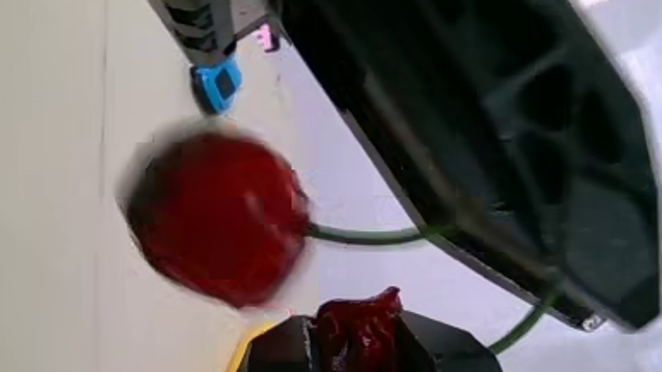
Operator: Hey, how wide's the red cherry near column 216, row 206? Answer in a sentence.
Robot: A gripper closing on the red cherry near column 216, row 206 needs an opening of about 25mm.
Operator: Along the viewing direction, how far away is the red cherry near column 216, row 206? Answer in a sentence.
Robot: Looking through the camera, the red cherry near column 216, row 206 is about 96mm away.
